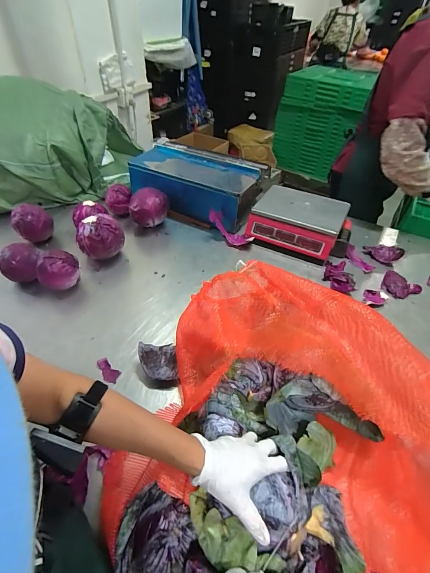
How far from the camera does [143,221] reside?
1.073 metres

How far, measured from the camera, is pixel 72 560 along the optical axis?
1.173ft

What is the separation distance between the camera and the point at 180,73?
83.90 inches

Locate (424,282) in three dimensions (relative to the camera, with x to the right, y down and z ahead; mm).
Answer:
(660, -10, 987)

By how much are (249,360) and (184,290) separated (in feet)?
1.076

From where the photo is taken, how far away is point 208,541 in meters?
0.400

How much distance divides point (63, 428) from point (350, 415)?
57.2 centimetres

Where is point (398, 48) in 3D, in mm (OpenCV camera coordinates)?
(595, -775, 1063)

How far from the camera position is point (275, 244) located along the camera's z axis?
1.059 m

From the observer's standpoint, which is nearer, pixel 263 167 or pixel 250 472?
pixel 250 472

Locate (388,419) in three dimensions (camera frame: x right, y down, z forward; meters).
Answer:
(0.303, 0.235, 0.528)

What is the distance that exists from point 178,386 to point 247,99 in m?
2.599

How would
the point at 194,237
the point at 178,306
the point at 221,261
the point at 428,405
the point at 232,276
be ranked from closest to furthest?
the point at 428,405 < the point at 232,276 < the point at 178,306 < the point at 221,261 < the point at 194,237

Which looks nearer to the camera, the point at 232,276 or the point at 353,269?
the point at 232,276

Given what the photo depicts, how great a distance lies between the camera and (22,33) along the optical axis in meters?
1.424

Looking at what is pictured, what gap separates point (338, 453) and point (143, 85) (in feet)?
6.470

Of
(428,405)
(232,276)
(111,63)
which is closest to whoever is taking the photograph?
(428,405)

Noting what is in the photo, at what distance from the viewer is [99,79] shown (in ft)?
4.900

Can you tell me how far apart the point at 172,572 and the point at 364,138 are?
139.8 centimetres

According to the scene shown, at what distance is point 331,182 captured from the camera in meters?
1.440

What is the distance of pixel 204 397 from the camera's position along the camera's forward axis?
0.530 metres

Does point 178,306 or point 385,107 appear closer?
point 178,306

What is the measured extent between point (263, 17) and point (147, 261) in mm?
2269
